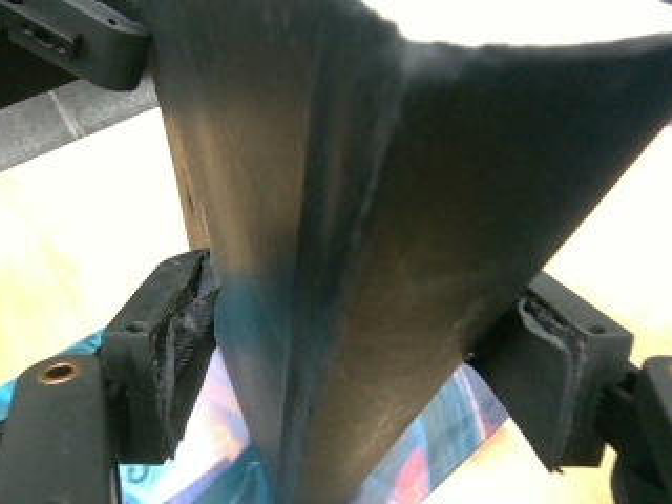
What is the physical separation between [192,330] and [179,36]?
7.3 centimetres

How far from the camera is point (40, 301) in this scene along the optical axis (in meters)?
0.293

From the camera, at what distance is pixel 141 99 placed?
4.543ft

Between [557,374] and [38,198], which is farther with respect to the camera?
[38,198]

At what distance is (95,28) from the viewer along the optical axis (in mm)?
131

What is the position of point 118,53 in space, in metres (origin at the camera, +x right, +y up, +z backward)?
(-0.068, 0.062, -0.137)

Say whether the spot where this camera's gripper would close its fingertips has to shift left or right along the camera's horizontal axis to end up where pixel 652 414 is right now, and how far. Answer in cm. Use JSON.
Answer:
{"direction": "right", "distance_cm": 3.9}

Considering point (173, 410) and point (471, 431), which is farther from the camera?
point (471, 431)

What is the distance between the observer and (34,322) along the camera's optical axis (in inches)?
11.16

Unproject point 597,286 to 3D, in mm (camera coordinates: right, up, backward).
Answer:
(171, -23, -313)

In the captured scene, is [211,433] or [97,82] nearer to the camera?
[97,82]

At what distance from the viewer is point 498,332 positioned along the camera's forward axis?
8.6cm

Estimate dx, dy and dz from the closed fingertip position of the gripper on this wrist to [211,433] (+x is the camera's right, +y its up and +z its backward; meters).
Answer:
(-0.062, -0.082, -0.109)

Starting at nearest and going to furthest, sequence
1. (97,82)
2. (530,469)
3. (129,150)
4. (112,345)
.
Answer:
(112,345) → (97,82) → (530,469) → (129,150)

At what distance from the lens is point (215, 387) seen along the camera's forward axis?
0.233 metres

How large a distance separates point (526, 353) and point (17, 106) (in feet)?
5.570

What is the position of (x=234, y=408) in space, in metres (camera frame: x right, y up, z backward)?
(-0.052, -0.080, -0.228)

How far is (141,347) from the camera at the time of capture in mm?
62

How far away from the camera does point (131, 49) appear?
5.39 inches

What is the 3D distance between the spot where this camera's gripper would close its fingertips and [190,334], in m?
0.044

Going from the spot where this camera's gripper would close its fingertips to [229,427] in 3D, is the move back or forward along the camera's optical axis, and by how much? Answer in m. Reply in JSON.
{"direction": "forward", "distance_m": 0.111}

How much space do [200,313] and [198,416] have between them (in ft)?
0.551

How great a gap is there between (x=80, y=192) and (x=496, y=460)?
349 millimetres

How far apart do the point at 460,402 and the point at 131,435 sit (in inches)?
7.80

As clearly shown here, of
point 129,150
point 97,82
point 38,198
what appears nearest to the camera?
point 97,82

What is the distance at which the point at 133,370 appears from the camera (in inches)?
2.45

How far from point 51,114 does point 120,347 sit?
1.587 m
